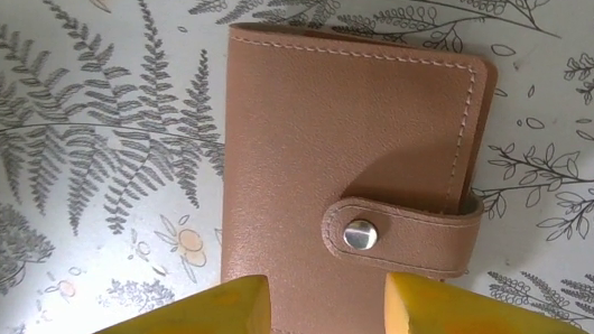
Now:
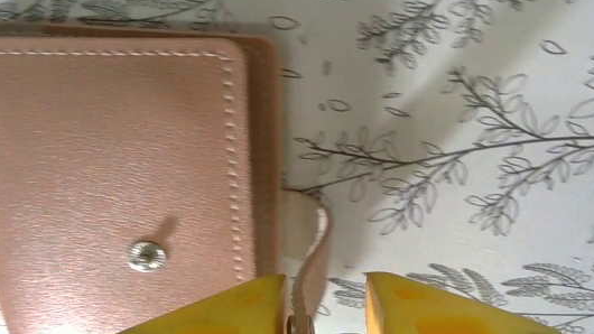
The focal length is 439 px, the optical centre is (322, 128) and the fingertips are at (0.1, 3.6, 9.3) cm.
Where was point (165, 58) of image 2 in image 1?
[424, 66]
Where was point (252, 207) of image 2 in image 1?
[460, 197]
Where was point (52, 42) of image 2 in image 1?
[339, 44]
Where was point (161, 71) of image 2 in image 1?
[419, 75]
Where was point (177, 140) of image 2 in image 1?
[417, 131]
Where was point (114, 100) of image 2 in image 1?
[375, 93]
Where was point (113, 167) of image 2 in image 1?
[359, 146]
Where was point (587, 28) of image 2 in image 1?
out of view
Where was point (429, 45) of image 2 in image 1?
out of view
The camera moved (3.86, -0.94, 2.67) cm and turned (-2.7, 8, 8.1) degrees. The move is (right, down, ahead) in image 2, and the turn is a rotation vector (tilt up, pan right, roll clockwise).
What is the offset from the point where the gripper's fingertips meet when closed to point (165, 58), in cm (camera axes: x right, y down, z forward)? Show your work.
Match in image 1: (424, 66)
Lens distortion: small
With the camera's turn undone = (424, 66) rotated by (2.7, -8, -8.1) degrees = (351, 37)
Disparity in x = 351 − 165 = 186 px
Pixels from centre = 351 − 322 = 29 px
Depth = (focal length × move right − pixels from centre × move ahead) ÷ disparity = (439 × 3.86 − 29 × 2.67) ÷ 186 = (1694.54 − 77.43) ÷ 186 = 1617.11 ÷ 186 = 8.7 cm
Right of the camera = (x − centre x) × depth ÷ focal length = (165 − 322) × 8.7 ÷ 439 = -3.1 cm
Down from the camera = (y − centre y) × depth ÷ focal length = (58 − 128) × 8.7 ÷ 439 = -1.4 cm
From the fingertips = (right, down, depth) − fingertips = (-3.1, -1.4, 8.7) − (0.1, 3.6, 9.3) = (-3.2, -5.0, -0.6) cm
Between the fingers? no
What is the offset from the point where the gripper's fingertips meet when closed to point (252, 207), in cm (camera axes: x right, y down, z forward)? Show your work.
Match in image 1: (460, 197)
Lens distortion: small
With the camera's turn undone = (460, 197) rotated by (2.7, -8, -8.1) degrees = (401, 159)
Disparity in x = 401 − 252 = 149 px
Pixels from centre = 401 − 322 = 79 px
Depth = (focal length × move right − pixels from centre × move ahead) ÷ disparity = (439 × 3.86 − 79 × 2.67) ÷ 149 = (1694.54 − 210.93) ÷ 149 = 1483.61 ÷ 149 = 10.0 cm
Right of the camera = (x − centre x) × depth ÷ focal length = (252 − 322) × 10.0 ÷ 439 = -1.6 cm
Down from the camera = (y − centre y) × depth ÷ focal length = (207 − 128) × 10.0 ÷ 439 = 1.8 cm
From the fingertips = (right, down, depth) − fingertips = (-1.6, 1.8, 10.0) − (0.1, 3.6, 9.3) = (-1.7, -1.8, 0.7) cm
Between the fingers? maybe
